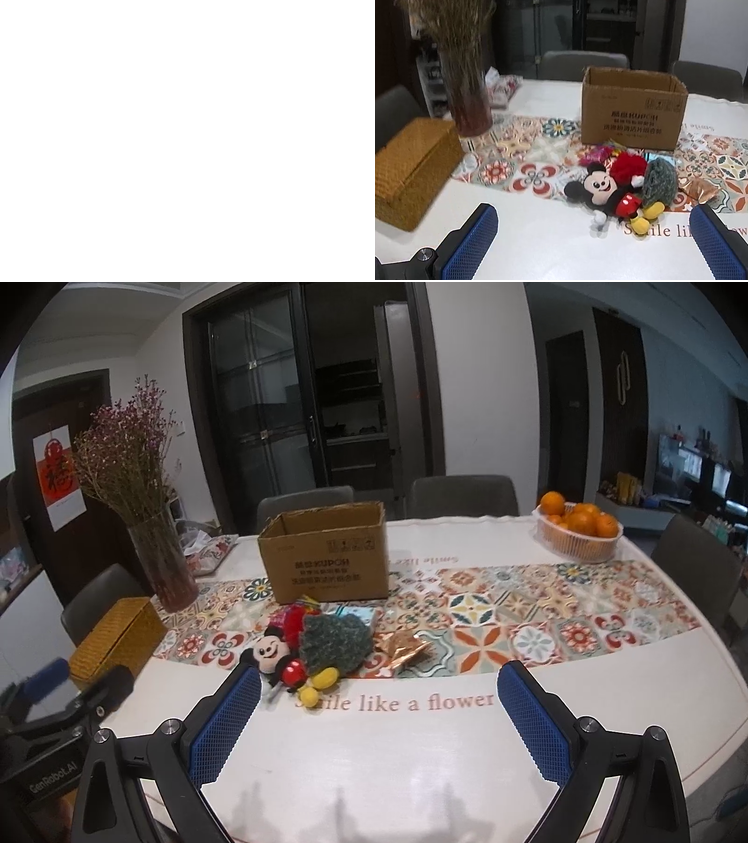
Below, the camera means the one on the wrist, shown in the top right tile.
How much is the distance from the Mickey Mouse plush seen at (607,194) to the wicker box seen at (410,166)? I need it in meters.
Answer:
0.367 meters
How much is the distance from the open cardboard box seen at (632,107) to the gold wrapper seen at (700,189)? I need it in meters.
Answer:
0.222 meters
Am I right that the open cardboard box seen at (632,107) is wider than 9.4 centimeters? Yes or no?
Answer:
yes
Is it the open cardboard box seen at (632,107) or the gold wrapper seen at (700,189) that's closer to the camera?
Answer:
the gold wrapper
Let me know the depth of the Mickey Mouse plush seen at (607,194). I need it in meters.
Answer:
0.383 meters
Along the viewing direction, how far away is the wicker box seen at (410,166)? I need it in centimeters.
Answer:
33.1 centimeters
